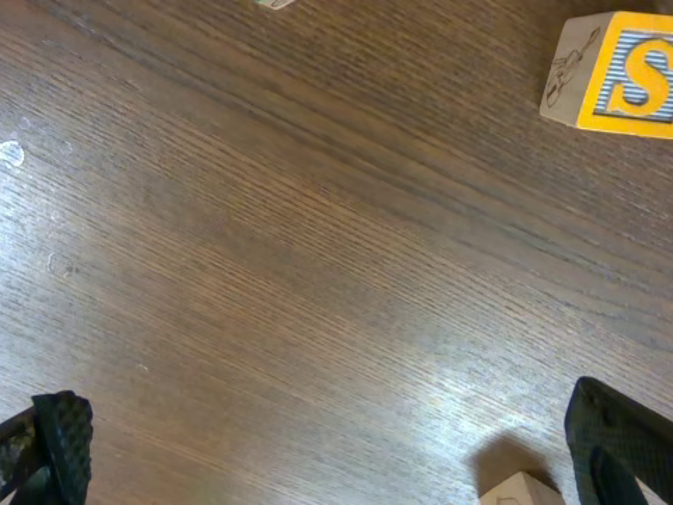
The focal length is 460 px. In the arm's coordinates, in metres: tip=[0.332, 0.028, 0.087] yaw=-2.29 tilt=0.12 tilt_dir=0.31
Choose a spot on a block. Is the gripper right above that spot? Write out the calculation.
Block: pixel (637, 58)
Spot straight below the gripper: (338, 245)
Offset right in the image: about 0.079 m
Offset up in the image: about 0.071 m
Image right, in the arm's axes = (cos(yaw), sin(yaw)) = (cos(-2.29), sin(-2.29)) = (-0.659, -0.752)
Image up, in the arm's axes = (-sin(yaw), cos(yaw)) = (0.752, -0.659)
Move = offset right * image right + offset up * image up = 0.079 * (-0.659, -0.752) + 0.071 * (0.752, -0.659) = (0.001, -0.106) m
Target = tip + move = (0.332, 0.028) + (0.001, -0.106) = (0.333, -0.078) m
Length of the move = sqrt(0.001^2 + (-0.106)^2) = 0.106 m
Lined up (within 0.02 m)? 0.106 >= 0.02, so no
